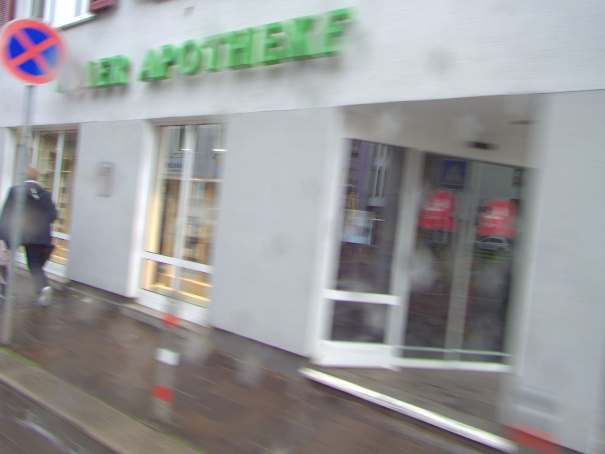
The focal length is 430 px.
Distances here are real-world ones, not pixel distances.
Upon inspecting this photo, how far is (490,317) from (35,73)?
7.80m

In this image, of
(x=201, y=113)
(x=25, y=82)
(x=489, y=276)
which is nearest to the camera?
(x=25, y=82)

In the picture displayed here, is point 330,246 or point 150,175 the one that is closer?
point 330,246

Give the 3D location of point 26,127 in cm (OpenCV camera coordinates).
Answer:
(-473, -163, 726)

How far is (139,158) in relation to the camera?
5.36m

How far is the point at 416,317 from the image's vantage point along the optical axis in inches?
261

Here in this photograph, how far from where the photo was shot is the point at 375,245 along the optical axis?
305 inches

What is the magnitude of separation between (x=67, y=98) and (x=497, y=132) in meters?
5.96

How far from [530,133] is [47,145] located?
8436 millimetres

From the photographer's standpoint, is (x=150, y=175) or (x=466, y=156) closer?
(x=466, y=156)

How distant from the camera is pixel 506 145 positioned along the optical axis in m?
4.34

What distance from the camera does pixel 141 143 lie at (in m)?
5.32

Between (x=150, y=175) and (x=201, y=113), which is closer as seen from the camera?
(x=201, y=113)

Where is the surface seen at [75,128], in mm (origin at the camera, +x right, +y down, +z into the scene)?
(-3482, -1451, 6500)

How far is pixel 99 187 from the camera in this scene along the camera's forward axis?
18.7ft

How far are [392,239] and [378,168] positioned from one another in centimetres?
238

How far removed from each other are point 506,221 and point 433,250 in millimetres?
2386

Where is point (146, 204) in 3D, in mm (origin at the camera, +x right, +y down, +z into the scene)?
(-2005, -280, 5463)

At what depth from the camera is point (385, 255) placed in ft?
24.2

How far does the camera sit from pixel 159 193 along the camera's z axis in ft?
18.3

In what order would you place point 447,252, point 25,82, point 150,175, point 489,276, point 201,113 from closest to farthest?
1. point 25,82
2. point 201,113
3. point 150,175
4. point 447,252
5. point 489,276

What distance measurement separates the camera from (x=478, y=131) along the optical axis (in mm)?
4148

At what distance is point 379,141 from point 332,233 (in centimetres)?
96
